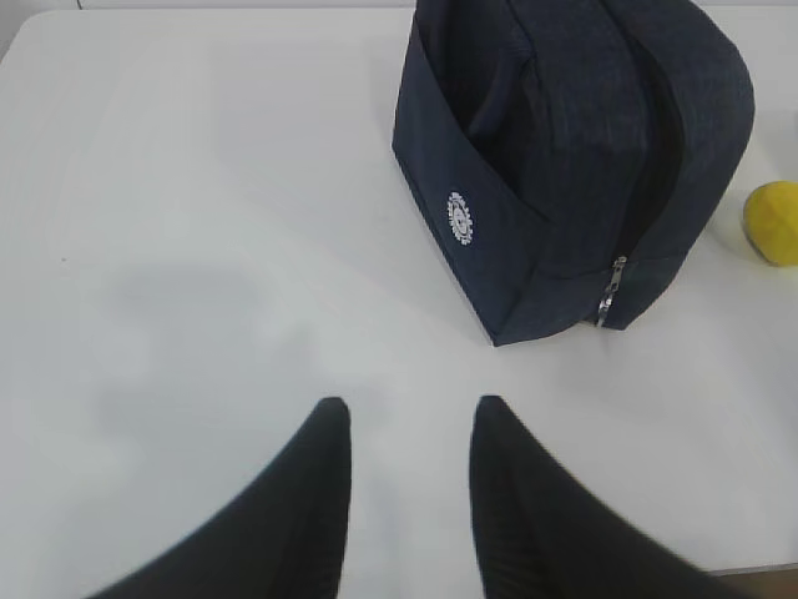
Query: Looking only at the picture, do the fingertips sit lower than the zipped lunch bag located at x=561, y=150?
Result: yes
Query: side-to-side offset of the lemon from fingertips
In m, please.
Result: 0.242 metres to the right
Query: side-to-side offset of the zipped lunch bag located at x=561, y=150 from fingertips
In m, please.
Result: 0.064 metres to the right
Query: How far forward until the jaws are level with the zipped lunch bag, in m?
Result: ~0.161 metres
